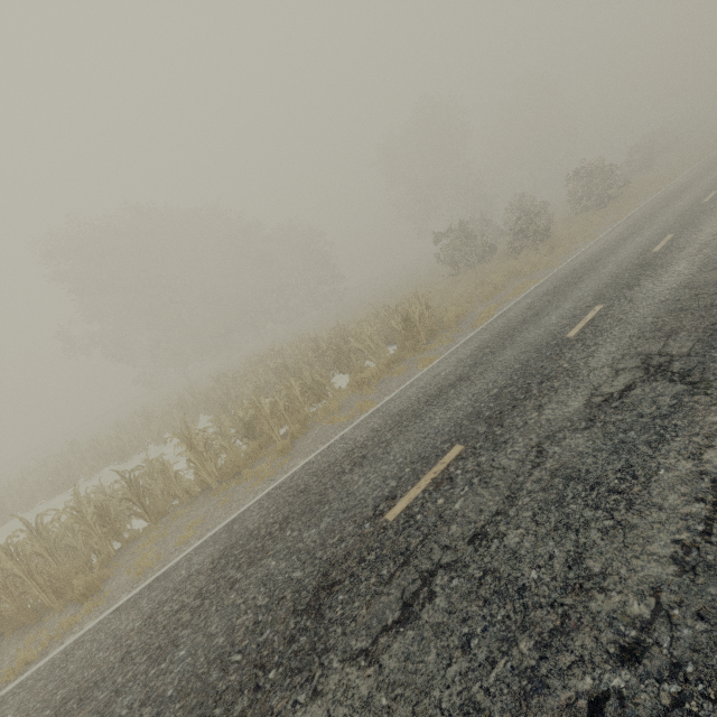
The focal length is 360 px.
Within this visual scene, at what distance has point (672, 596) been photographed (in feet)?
9.48

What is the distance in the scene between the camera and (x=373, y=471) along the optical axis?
21.1ft

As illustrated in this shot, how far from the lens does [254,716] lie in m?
3.37

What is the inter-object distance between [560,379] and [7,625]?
12.1 m

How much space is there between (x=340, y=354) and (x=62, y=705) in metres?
11.5

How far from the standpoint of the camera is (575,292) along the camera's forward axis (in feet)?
34.7

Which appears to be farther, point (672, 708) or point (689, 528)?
point (689, 528)

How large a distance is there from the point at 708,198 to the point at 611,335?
1223 cm

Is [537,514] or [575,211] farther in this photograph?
[575,211]

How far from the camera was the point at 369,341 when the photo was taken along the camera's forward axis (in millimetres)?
13430

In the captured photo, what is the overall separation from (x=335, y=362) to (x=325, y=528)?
9998 mm

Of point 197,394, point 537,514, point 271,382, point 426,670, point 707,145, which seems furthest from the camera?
point 707,145

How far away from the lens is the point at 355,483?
20.7 feet

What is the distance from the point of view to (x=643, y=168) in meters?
32.8

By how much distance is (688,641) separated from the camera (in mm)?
2613

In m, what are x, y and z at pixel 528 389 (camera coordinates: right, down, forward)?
(3.15, 0.57, 6.66)

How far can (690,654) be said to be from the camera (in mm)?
2545

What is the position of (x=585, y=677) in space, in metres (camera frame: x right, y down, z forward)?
(1.68, 2.36, 2.66)

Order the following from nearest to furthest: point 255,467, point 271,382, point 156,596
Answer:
point 156,596 < point 255,467 < point 271,382

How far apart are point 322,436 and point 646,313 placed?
7920mm

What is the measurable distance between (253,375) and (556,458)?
15.5 meters

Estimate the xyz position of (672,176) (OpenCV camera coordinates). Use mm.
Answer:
(21435, -12418, 24453)

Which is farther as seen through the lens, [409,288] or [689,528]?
[409,288]
